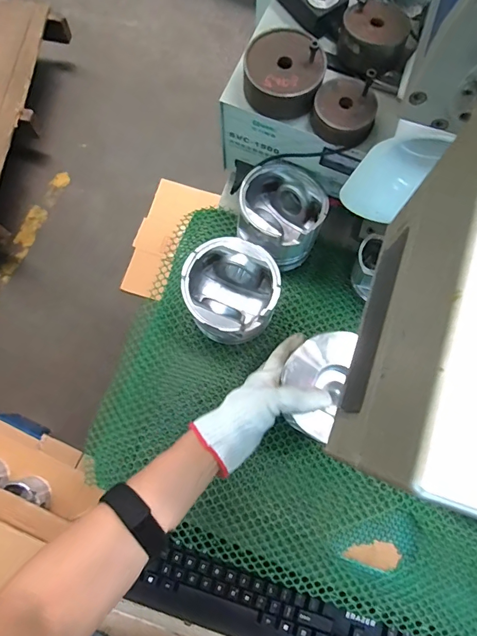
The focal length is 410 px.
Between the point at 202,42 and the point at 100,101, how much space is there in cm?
53.5

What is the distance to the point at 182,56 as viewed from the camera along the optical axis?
167.6 centimetres

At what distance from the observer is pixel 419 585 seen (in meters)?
0.484

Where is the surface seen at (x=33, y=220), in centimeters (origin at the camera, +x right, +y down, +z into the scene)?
(-71.2, -33.8, 141.7)

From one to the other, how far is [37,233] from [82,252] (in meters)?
0.163

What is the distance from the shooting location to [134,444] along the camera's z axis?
0.514 m

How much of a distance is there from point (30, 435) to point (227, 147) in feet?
3.039

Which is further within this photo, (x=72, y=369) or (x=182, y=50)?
(x=182, y=50)

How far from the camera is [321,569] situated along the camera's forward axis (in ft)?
1.595

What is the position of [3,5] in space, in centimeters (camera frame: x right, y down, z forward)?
(-79.2, -105.1, 137.7)

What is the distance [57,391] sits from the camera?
1.365m

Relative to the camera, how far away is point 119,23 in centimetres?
159.5

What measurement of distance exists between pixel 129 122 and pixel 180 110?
0.242 metres

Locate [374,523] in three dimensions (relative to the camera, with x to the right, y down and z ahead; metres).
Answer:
(0.163, 0.246, 0.490)

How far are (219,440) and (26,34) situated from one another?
5.186ft

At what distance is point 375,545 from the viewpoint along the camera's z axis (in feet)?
1.607

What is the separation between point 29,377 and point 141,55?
1.267m

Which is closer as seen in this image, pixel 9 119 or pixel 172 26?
pixel 9 119

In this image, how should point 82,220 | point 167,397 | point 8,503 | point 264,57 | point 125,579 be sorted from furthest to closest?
point 82,220, point 8,503, point 167,397, point 264,57, point 125,579

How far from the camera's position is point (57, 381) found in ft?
4.484

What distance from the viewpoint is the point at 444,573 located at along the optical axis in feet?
1.596

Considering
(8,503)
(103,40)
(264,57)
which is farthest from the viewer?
(103,40)

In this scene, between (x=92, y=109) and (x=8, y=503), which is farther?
(x=92, y=109)
